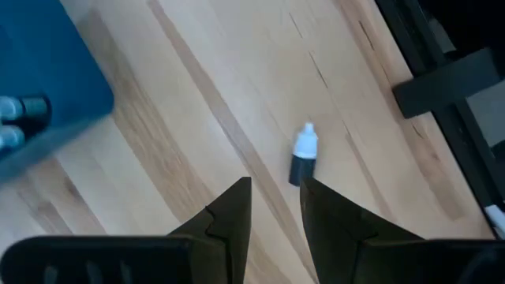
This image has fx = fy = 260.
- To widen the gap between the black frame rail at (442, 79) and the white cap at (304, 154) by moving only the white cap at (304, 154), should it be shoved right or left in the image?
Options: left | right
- left
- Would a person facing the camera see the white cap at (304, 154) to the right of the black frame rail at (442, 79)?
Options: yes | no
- yes
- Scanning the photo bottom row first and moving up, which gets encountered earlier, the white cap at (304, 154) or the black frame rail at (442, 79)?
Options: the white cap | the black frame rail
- the white cap
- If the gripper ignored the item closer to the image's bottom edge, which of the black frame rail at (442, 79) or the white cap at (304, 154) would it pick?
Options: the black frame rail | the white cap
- the black frame rail
